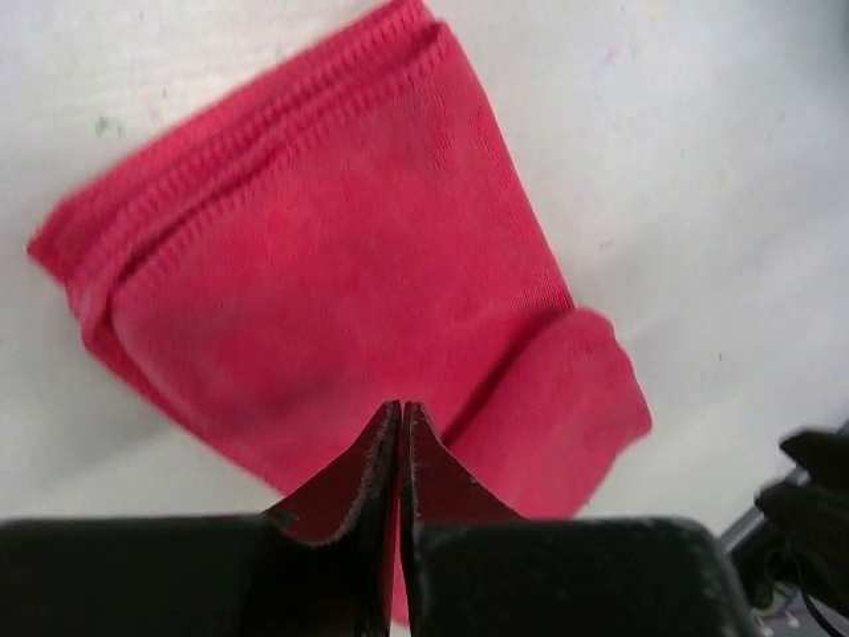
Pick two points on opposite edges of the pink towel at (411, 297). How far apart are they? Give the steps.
True span ≈ 14.6 cm
Edge pixels: (189, 431), (535, 223)
Span in the image = sqrt((535 - 189)^2 + (431 - 223)^2) = 404 px
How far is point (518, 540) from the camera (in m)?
0.033
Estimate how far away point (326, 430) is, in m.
0.184
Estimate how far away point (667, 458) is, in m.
0.331
